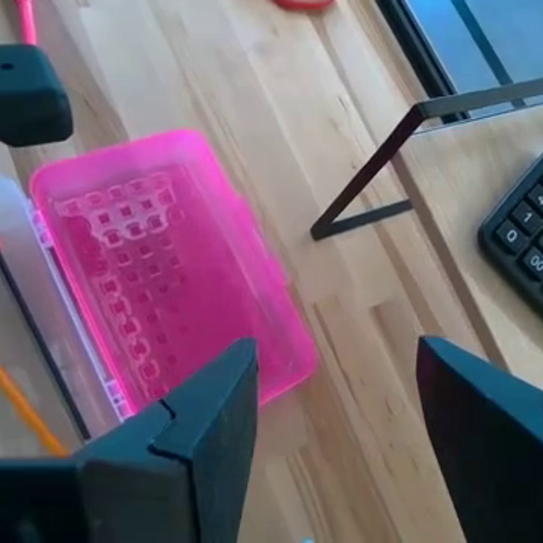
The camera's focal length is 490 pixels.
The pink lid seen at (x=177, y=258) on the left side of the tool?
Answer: Yep
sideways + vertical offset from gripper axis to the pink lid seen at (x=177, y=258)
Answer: Shift 4.1 in left and 2.6 in down.
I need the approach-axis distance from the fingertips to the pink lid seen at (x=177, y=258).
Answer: Still 10.4 in.
